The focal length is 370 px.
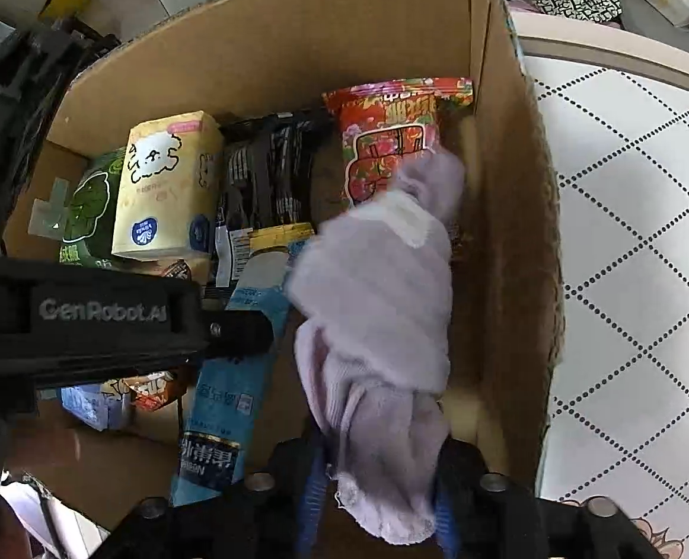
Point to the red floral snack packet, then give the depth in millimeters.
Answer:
(394, 135), 172 millimeters

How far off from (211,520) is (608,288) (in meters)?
0.214

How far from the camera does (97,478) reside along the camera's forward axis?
0.162 m

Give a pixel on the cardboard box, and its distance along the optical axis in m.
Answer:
(519, 248), 0.111 m

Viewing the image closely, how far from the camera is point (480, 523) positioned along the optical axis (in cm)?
6.0

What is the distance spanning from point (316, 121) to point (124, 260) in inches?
6.34

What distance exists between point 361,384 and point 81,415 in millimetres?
250

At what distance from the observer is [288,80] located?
0.634 feet

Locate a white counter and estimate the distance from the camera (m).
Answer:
[673,285], 0.155 m

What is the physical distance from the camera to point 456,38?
0.150m

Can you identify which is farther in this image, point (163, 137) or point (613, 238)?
point (163, 137)

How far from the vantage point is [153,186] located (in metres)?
0.199

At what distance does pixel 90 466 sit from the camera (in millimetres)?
174

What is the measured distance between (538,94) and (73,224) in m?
0.330

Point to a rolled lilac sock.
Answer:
[377, 325]

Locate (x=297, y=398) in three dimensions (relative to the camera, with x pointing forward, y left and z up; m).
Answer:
(0.202, 0.028, -0.068)

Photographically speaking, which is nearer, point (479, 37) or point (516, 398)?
point (516, 398)

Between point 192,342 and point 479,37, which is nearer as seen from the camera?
point 192,342

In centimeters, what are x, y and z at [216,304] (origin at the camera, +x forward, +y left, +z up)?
(21.7, 7.9, -1.4)

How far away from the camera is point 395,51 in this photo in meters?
0.166

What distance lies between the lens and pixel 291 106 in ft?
0.715
